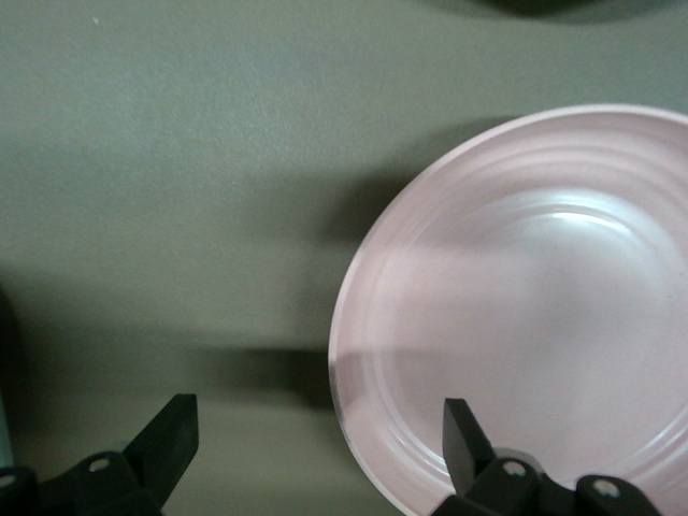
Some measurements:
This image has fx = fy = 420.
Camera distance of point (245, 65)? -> Point (245, 65) sits about 16.5 cm away.
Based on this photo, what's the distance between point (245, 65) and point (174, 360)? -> 13.4 cm
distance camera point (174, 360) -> I'd estimate 19.4 cm.
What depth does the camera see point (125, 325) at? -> Its depth is about 19.0 cm.
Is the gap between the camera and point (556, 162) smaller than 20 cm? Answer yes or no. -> yes
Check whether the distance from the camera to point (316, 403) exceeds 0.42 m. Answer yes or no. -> no
